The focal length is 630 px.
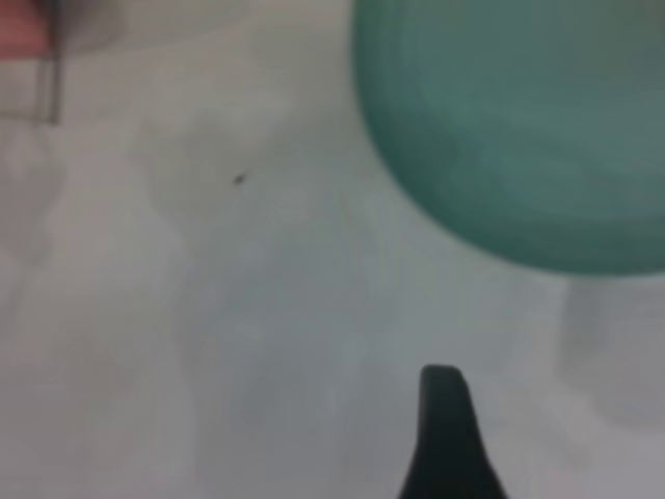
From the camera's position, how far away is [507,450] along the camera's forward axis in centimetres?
26.5

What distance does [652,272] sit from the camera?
23.9 centimetres

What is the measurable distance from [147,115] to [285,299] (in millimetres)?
135

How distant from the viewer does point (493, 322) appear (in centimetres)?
26.8

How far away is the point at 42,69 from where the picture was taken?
0.395 meters

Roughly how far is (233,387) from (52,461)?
0.485ft

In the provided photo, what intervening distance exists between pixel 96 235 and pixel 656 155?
29.4 cm

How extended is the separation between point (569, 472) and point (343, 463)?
101mm

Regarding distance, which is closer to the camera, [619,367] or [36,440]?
[619,367]

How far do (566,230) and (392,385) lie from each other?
10.2cm

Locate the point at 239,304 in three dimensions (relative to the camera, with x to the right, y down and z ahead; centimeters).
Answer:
(-4.5, 2.6, 32.8)

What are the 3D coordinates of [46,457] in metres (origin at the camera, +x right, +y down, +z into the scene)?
(-0.174, 0.126, 0.396)

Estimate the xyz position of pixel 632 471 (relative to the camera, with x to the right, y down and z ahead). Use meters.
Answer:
(0.117, 0.083, 0.244)

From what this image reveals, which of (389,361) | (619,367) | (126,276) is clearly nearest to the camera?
(619,367)

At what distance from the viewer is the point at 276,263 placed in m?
0.317

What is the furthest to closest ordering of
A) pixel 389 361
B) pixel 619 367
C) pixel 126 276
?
pixel 126 276, pixel 389 361, pixel 619 367

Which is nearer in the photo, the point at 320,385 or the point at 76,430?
the point at 320,385

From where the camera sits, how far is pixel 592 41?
9.82 inches

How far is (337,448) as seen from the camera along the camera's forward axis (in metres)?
0.302

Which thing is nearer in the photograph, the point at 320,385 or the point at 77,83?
the point at 320,385

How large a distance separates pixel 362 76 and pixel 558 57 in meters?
0.084

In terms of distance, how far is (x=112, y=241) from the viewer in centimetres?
36.9

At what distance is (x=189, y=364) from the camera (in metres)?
0.343
